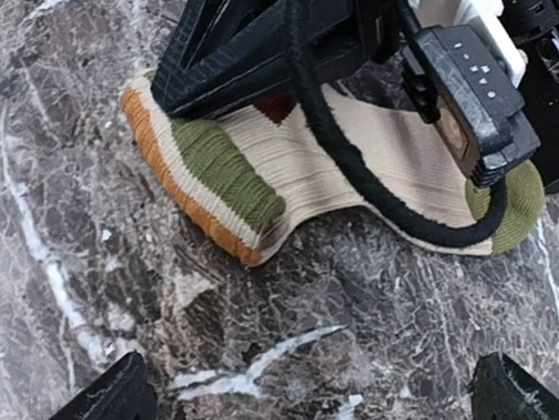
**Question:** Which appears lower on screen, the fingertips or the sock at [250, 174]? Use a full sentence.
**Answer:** The fingertips are lower in the image.

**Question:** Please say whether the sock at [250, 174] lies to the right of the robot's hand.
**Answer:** nope

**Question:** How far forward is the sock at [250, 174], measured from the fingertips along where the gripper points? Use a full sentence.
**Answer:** Measured along the approach axis, the fingertips are short of the sock at [250, 174] by 0.085 m.

